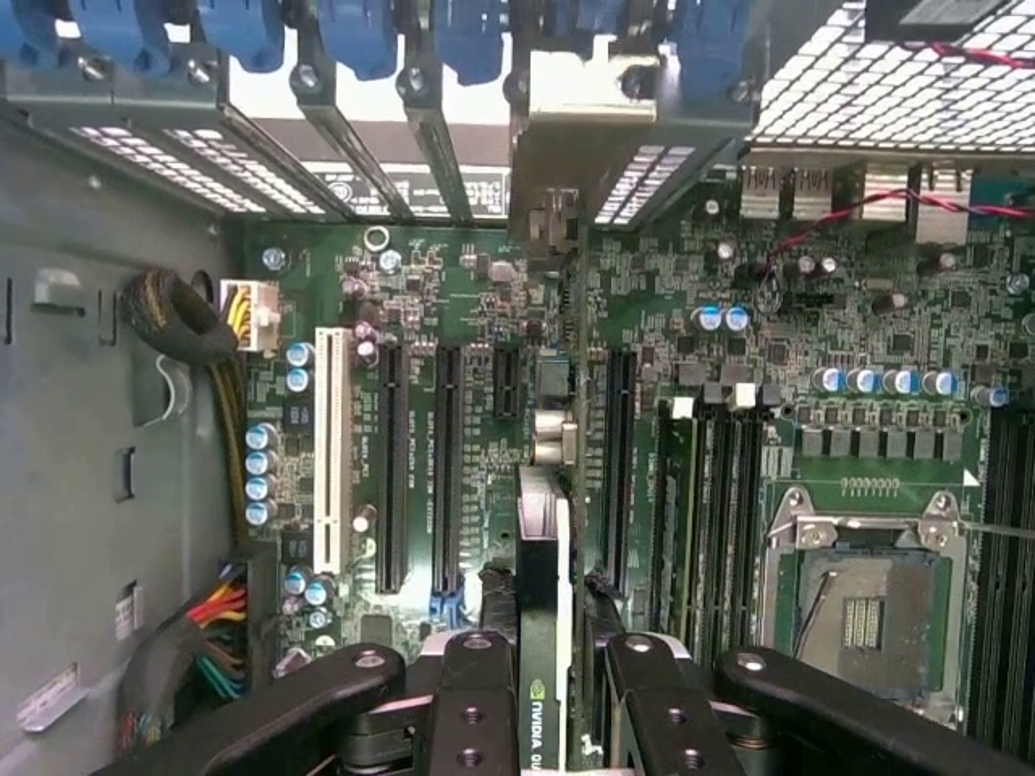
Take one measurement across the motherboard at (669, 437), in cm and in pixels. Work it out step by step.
Physical size ~ 27.5 cm
Opposite edges: (247, 402), (988, 464)
Size in pixels = sqrt((988 - 247)**2 + (464 - 402)**2) = 744 px
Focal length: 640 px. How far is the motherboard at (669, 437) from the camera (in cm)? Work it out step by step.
Depth = focal length * physical size / size in pixels = 640 * 27.5 / 744 = 23.7 cm
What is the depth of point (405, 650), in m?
0.24
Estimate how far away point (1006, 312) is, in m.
0.23
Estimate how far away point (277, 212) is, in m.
0.21
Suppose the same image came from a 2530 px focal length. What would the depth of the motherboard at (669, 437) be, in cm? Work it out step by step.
Depth = focal length * physical size / size in pixels = 2530 * 27.5 / 744 = 93.5 cm
